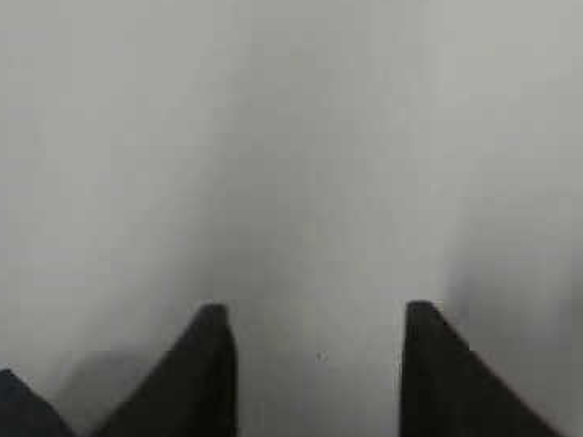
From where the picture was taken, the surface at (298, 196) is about 0.222 meters away.
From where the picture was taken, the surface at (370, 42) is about 0.220 meters away.
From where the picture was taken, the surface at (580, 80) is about 0.197 meters away.
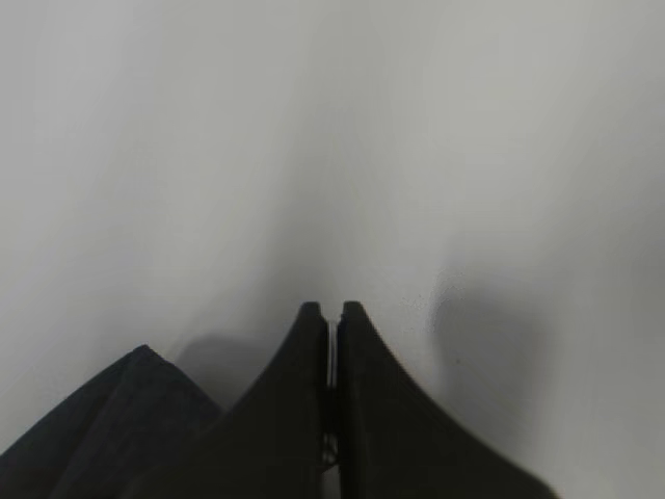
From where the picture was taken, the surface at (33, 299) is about 0.258 meters away.
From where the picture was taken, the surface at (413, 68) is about 0.204 meters away.
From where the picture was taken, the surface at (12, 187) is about 0.273 meters away.
